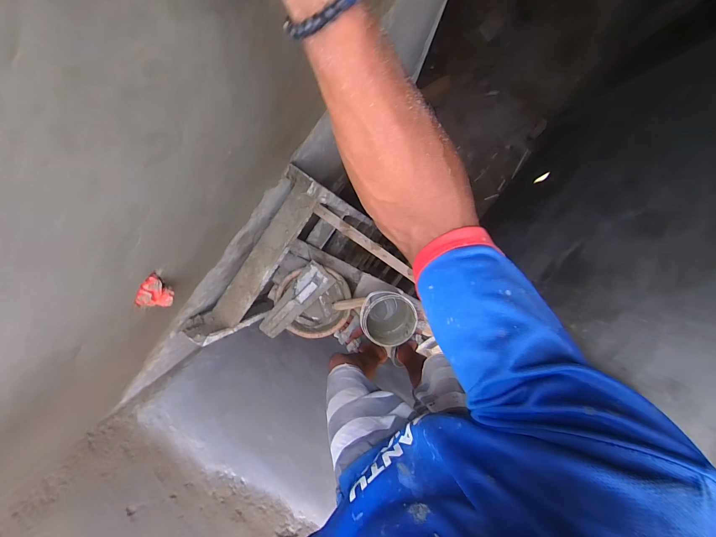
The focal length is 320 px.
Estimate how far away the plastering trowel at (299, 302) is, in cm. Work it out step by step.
Endpoints: (326, 269), (263, 332)
True size ≈ 29.5 cm
Size in pixels = √((326 - 263)² + (332 - 269)²) = 89 px
Depth = focal length · true size / size in pixels = 320 · 29.5 / 89 = 106.1 cm
